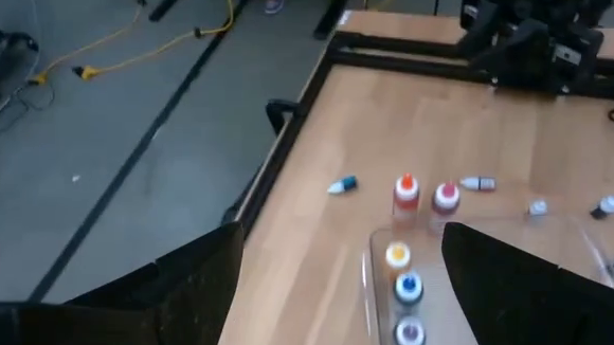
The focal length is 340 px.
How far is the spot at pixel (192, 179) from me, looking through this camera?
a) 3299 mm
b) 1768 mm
b
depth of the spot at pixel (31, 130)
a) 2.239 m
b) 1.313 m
a
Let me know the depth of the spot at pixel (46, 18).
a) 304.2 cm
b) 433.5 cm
a
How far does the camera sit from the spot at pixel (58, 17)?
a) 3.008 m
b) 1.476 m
a
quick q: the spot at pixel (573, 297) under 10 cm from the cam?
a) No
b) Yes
b
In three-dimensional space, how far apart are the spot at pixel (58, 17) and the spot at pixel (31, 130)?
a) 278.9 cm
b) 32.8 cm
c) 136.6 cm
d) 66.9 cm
c
